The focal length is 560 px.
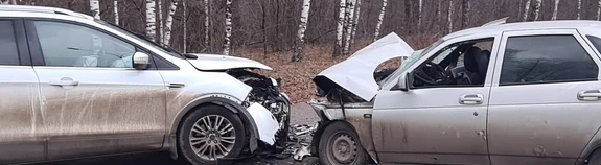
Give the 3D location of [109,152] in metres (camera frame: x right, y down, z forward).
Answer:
(-1.90, 0.70, 5.52)

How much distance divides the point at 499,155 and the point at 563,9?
28.3 m

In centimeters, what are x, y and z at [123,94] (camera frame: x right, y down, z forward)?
(-173, 12, 544)

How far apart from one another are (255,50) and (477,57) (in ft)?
48.8

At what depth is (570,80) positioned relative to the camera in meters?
4.60

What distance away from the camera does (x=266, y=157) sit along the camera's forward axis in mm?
6346

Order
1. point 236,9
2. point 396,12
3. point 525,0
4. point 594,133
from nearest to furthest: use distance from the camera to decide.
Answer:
point 594,133 < point 236,9 < point 396,12 < point 525,0

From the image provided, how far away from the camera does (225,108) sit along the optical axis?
19.3 ft

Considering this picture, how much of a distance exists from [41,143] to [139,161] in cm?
133

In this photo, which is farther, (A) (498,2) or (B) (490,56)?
(A) (498,2)

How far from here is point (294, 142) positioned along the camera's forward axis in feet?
23.1

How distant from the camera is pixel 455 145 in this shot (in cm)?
495

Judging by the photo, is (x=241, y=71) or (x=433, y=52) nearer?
(x=433, y=52)

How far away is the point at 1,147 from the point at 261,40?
49.1 feet

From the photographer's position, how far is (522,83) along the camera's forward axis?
4.74 meters

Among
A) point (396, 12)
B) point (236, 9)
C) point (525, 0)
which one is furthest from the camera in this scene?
point (525, 0)

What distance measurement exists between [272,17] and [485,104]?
1535 cm

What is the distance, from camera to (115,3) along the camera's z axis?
13.4 metres

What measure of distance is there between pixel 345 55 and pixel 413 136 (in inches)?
482

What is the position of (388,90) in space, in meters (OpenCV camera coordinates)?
(0.82, 0.07, 5.21)

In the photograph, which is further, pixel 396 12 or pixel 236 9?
pixel 396 12

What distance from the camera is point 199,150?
5837mm

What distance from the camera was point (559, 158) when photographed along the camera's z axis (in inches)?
183
